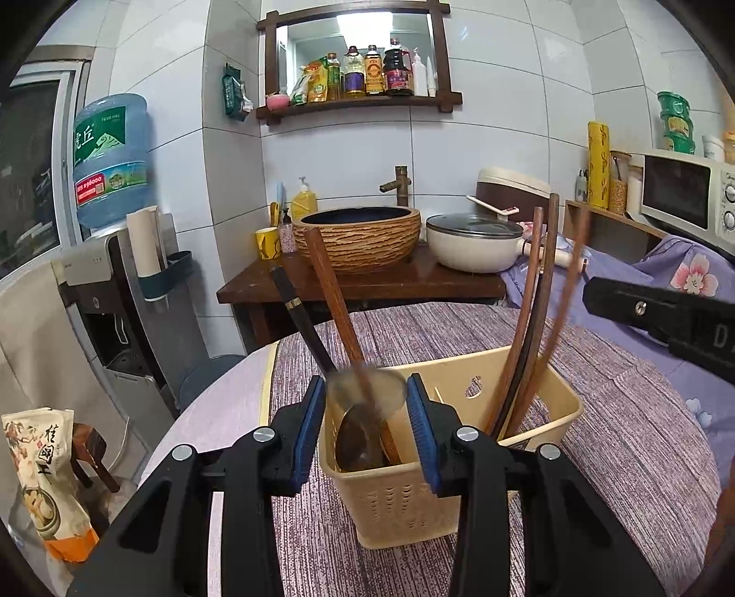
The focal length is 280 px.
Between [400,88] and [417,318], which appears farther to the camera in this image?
[400,88]

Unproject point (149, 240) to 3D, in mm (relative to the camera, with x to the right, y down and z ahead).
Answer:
(-522, -165, 515)

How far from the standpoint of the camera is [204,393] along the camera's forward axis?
1.164ft

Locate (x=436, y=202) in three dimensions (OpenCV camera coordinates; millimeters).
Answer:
(269, -411, 1015)

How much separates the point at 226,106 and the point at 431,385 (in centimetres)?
94.6

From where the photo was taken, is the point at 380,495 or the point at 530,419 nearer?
the point at 380,495

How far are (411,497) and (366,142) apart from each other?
3.552ft

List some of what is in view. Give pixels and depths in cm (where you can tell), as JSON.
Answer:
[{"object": "rice cooker", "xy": [509, 188], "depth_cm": 74.4}, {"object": "snack bag", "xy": [41, 477]}, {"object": "microwave", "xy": [688, 197]}, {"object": "wooden basin", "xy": [359, 239], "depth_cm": 67.1}, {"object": "cream plastic utensil basket", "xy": [542, 405]}, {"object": "water dispenser", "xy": [110, 257]}]

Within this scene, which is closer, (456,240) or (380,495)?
(380,495)

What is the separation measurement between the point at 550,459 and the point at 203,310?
979 mm

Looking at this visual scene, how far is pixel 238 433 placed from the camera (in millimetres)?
291

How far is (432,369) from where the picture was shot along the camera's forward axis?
0.17 m

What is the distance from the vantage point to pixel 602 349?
367 mm

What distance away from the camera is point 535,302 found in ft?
0.53

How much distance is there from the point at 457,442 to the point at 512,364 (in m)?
0.12

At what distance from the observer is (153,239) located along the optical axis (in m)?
0.52

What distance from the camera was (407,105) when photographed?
2.755 feet

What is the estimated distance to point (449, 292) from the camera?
2.197 feet
